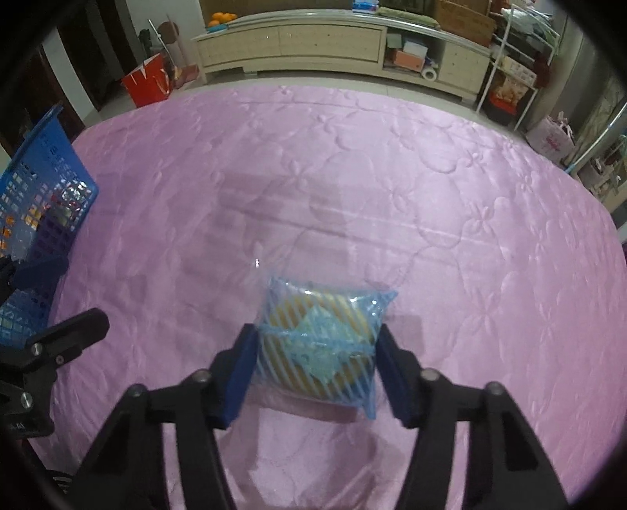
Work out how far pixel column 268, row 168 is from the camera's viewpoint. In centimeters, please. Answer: 17
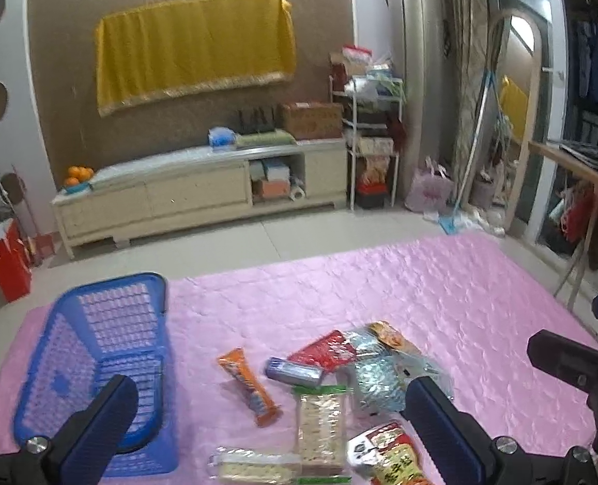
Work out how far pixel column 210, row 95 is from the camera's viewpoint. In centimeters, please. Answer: 169
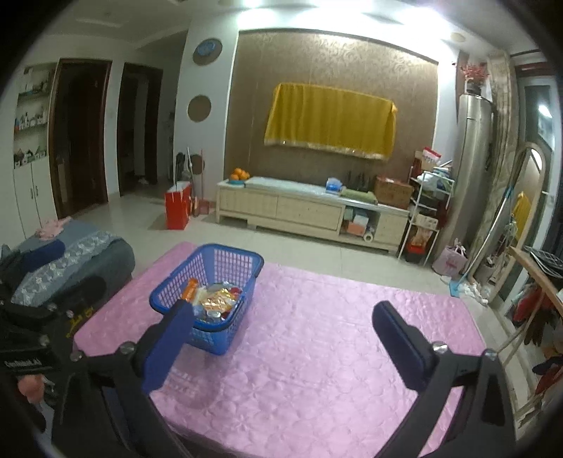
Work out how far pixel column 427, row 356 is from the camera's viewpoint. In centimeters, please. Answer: 6
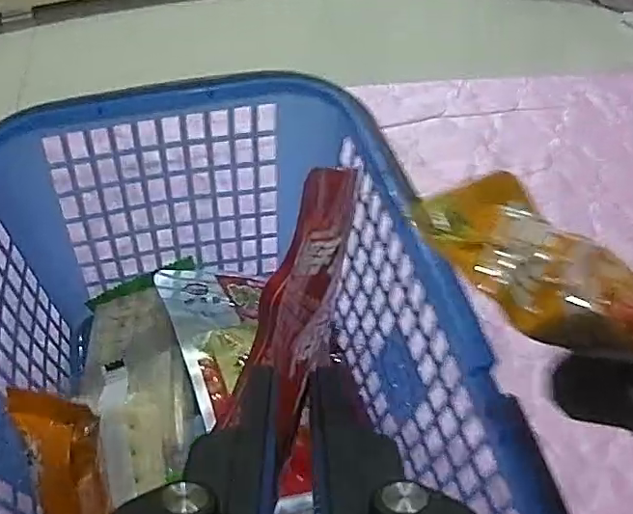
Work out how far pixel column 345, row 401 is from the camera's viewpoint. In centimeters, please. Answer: 11
